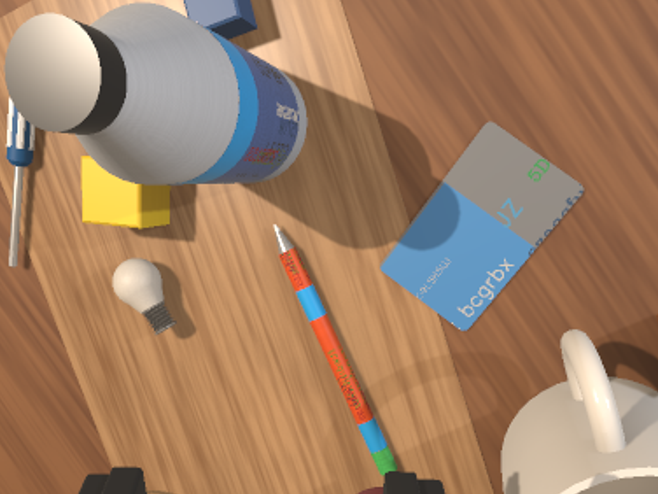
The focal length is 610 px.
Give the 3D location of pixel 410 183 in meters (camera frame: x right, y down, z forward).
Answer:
(0.039, -0.030, 0.304)

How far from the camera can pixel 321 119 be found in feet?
1.017

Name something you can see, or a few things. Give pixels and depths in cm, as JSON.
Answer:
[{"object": "pen", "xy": [335, 354], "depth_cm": 31.0}, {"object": "bulb", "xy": [142, 291], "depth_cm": 31.7}, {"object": "card", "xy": [480, 226], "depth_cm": 29.7}, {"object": "cube", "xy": [121, 200], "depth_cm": 30.2}, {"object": "bottle", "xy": [156, 97], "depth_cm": 18.8}]

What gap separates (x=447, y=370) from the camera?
308mm

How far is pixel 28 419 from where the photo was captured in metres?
0.371

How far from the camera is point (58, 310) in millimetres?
356

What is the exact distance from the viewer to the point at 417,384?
312 mm

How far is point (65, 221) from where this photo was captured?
0.349 meters

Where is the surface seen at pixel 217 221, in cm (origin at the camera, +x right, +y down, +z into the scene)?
(-6.0, -1.3, 32.8)

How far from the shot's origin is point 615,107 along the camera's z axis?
0.282 m

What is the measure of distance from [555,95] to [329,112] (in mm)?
103

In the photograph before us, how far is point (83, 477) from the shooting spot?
0.367m
